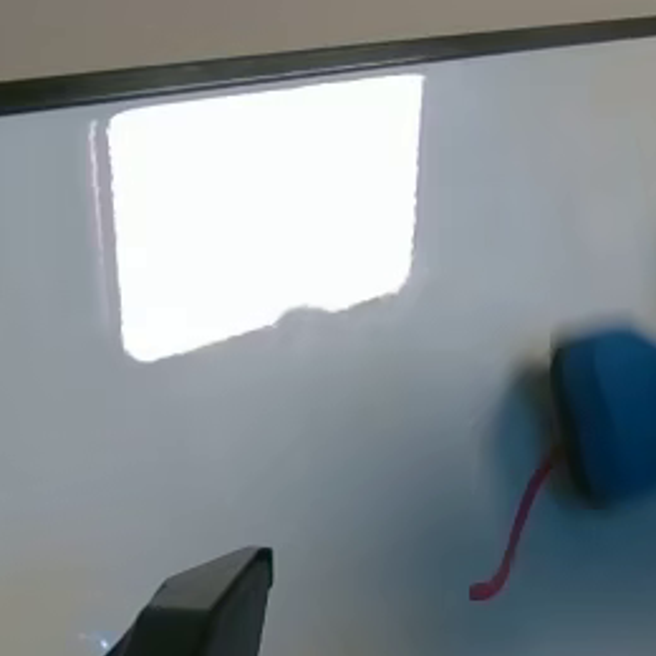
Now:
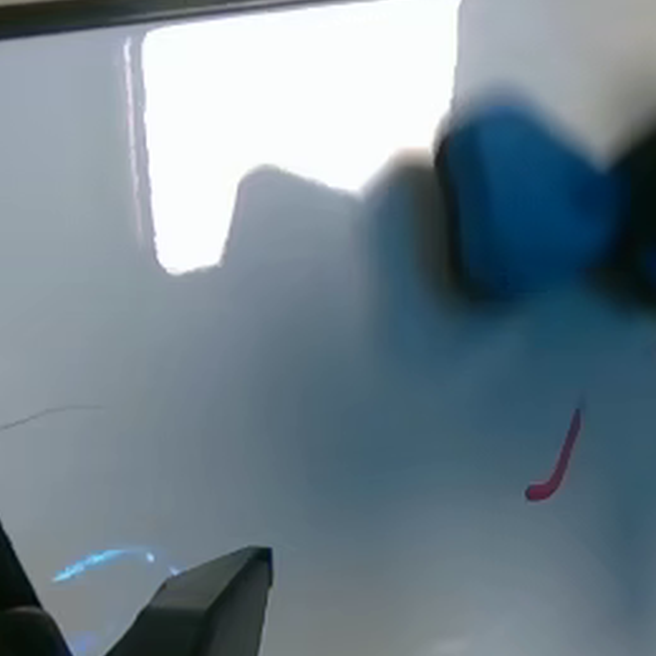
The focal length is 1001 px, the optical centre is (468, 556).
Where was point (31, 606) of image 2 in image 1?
out of view
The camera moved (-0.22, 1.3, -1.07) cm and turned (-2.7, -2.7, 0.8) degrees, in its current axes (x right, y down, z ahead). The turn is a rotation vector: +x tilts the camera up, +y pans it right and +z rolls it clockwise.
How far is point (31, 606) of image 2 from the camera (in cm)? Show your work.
In image 1: out of view, so can't triangulate
Depth by eye ~ 14.7 cm
